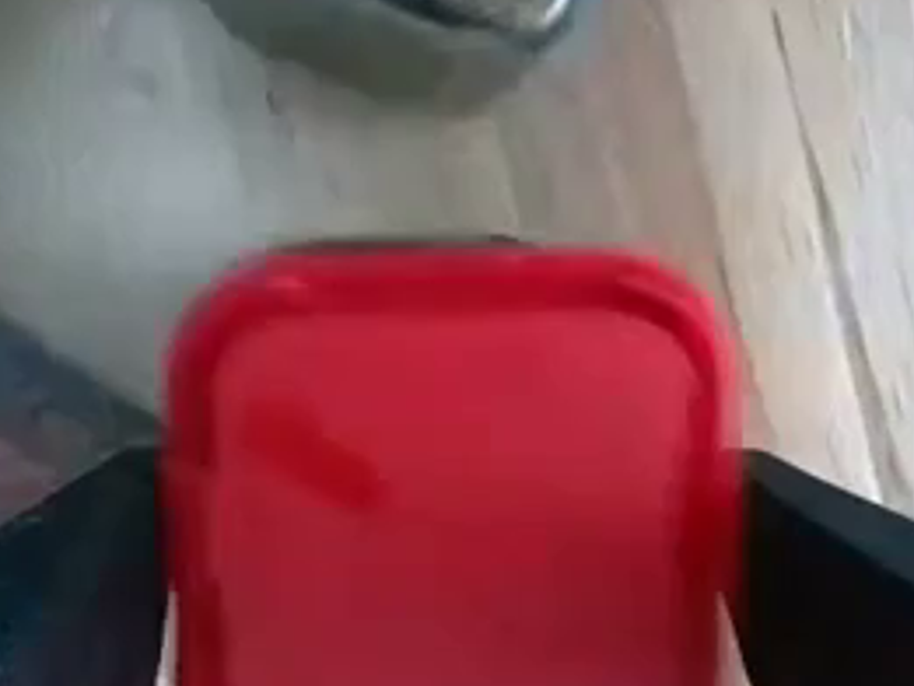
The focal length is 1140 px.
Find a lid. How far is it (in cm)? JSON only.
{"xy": [449, 425], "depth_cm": 9.4}
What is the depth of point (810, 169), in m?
0.172
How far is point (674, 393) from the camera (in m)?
0.094
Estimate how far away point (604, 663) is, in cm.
9.7
